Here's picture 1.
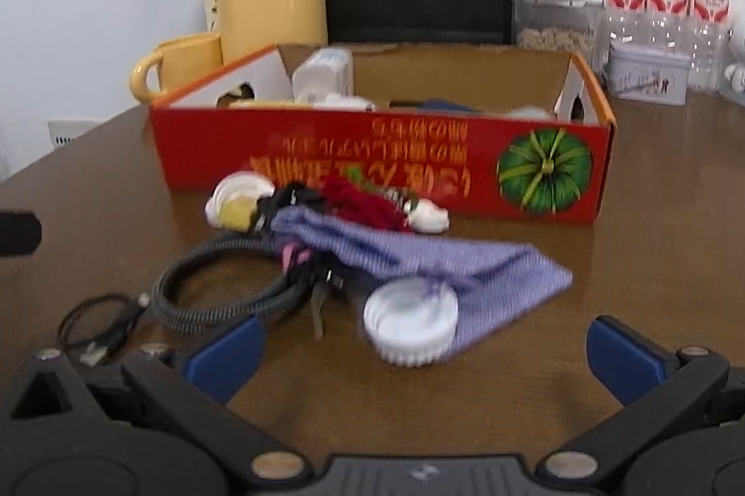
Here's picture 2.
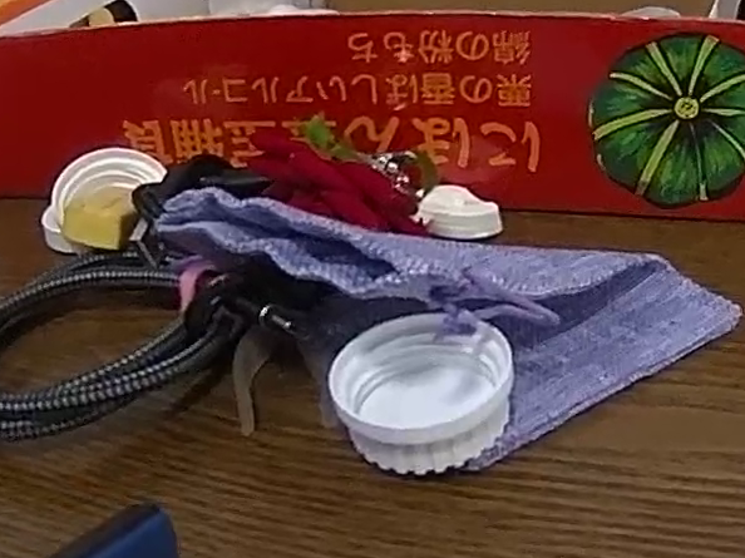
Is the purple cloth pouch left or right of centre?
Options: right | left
right
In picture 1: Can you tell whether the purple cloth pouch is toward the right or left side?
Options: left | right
right
